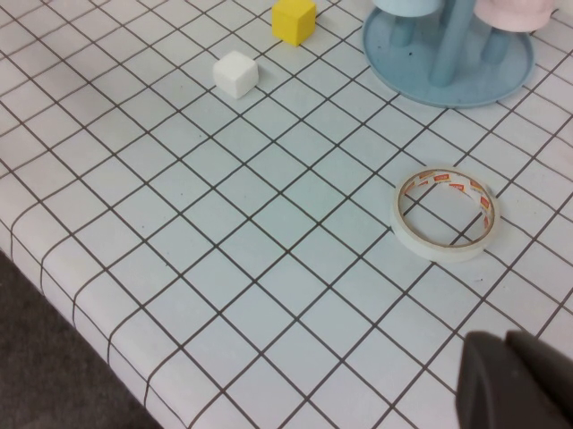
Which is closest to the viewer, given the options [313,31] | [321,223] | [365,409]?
[365,409]

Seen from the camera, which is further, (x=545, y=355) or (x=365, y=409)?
(x=365, y=409)

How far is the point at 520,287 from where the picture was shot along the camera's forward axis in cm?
46.1

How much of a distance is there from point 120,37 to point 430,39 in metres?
0.350

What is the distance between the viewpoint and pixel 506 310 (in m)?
0.449

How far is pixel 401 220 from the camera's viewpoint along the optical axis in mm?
471

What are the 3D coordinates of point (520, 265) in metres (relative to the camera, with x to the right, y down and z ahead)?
(0.209, 0.040, 0.472)

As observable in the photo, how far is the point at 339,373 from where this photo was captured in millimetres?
418

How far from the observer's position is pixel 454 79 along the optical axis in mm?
588

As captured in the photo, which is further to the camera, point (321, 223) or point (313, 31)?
point (313, 31)

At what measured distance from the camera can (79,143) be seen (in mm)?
533

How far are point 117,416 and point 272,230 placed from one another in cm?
88.3

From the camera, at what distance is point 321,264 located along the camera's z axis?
0.467 metres

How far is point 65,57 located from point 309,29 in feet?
0.886

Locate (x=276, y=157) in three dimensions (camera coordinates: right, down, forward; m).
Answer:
(-0.003, -0.062, 0.528)

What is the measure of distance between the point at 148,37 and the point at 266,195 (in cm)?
25.5

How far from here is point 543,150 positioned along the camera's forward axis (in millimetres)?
542

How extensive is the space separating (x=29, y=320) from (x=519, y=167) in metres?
1.160

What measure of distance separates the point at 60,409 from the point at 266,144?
3.073 ft

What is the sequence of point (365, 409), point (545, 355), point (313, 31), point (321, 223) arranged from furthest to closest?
point (313, 31) > point (321, 223) > point (365, 409) > point (545, 355)

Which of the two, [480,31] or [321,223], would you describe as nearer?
[321,223]

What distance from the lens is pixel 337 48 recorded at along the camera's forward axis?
0.613 meters

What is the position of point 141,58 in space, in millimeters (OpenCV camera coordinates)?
(-152, -178, 597)
